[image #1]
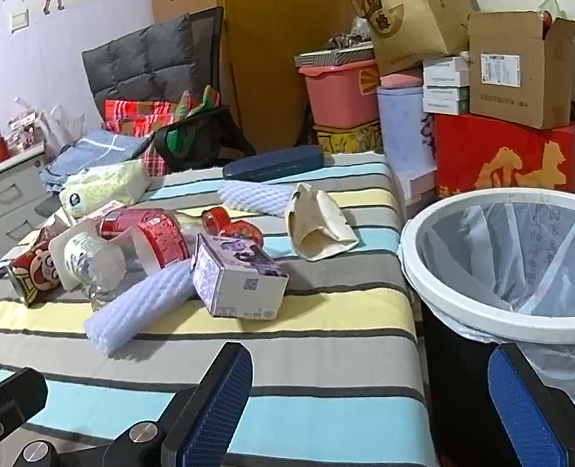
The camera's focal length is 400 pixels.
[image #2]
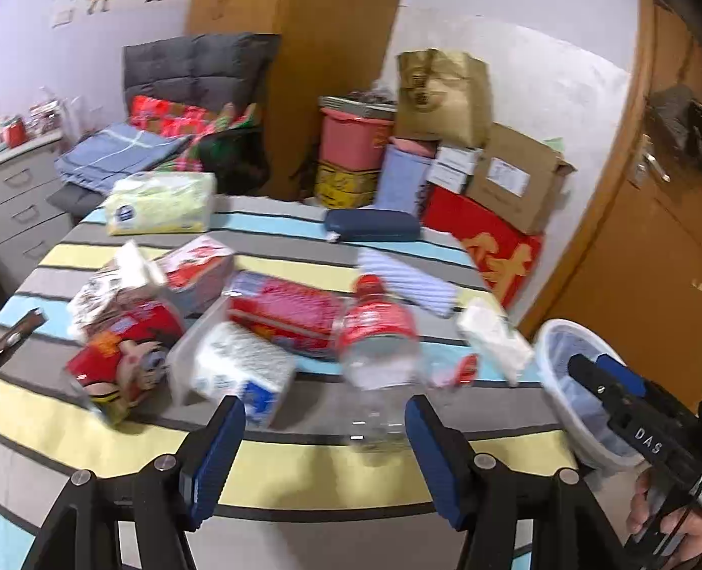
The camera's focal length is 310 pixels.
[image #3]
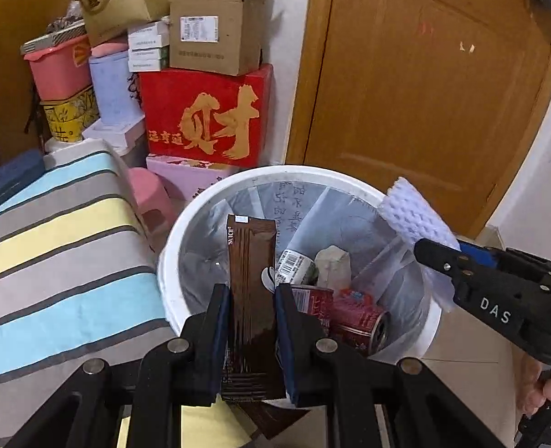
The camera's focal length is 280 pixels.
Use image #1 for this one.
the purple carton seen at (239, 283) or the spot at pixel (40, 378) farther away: The purple carton seen at (239, 283)
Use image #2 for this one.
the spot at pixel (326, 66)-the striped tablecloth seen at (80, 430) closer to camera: The striped tablecloth seen at (80, 430)
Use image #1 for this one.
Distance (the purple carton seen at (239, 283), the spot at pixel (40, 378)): 14.7 cm
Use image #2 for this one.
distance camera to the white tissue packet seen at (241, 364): 15.6 cm
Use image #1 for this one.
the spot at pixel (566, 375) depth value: 22.0 cm
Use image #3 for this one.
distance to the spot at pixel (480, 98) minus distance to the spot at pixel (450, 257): 50.0 cm
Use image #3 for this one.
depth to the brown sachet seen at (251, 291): 11.1 cm
